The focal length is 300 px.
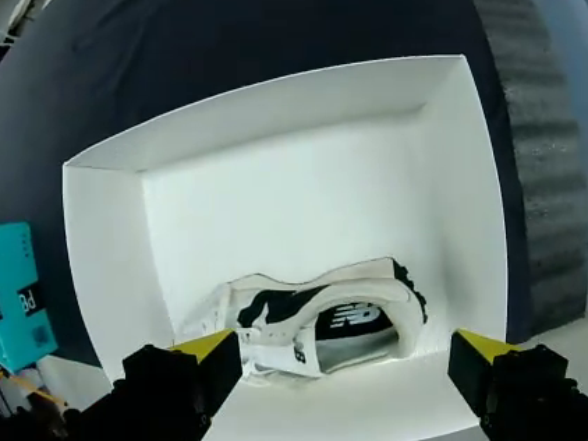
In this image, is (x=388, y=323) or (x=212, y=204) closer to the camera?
(x=388, y=323)

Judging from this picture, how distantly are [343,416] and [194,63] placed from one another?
1.483 ft

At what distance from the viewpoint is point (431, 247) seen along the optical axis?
302 mm

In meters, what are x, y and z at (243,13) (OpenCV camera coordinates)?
(-0.084, -0.283, 0.331)

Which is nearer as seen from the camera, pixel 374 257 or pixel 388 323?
pixel 388 323

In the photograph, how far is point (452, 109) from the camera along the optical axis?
20.6cm

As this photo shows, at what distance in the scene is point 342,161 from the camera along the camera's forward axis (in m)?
0.317

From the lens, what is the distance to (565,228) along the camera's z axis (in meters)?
0.268

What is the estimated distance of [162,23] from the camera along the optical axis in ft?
1.172

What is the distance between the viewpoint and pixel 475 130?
0.550 ft

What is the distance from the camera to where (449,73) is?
0.182m

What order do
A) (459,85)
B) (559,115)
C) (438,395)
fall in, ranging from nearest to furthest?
(459,85) < (438,395) < (559,115)

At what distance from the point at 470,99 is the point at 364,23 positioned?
21.9 centimetres

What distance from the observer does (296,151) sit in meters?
0.326

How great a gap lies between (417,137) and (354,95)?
10.7 centimetres

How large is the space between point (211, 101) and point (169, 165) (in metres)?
0.190

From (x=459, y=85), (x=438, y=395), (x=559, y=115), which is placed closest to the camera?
(x=459, y=85)

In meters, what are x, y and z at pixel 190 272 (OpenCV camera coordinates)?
(-0.136, 0.066, 0.361)

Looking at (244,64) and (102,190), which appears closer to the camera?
(102,190)

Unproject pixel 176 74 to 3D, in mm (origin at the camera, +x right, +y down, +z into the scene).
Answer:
(-173, -200, 354)

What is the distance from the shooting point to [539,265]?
0.280 m

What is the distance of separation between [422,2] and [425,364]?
45.9 centimetres

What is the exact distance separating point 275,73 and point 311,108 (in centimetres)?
11.2
